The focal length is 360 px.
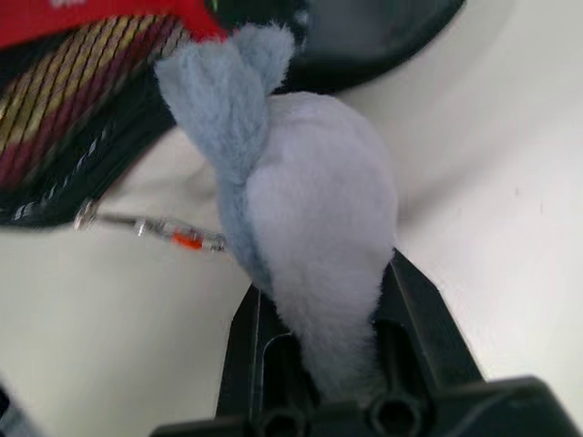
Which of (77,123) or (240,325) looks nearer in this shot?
(240,325)

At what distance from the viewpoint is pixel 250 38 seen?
6.3 cm

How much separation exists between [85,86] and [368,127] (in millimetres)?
136

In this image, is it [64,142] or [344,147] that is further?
[64,142]

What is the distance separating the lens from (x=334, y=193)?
0.206 ft

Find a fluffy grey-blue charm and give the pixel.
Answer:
(310, 228)

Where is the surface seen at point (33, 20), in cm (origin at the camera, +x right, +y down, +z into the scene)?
(-10.7, -8.4, 15.0)

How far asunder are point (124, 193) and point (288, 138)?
0.384 ft

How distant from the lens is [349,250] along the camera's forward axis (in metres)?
0.063

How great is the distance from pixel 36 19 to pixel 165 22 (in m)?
0.053

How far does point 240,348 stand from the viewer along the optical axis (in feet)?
0.206

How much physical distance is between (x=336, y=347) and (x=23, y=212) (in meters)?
0.150

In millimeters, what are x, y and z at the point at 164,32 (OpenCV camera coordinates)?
(-53, -82, 156)

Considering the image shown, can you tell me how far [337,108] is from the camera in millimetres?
71

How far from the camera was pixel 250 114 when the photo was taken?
6.0 centimetres

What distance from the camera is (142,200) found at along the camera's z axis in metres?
0.157

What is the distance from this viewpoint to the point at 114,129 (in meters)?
0.155
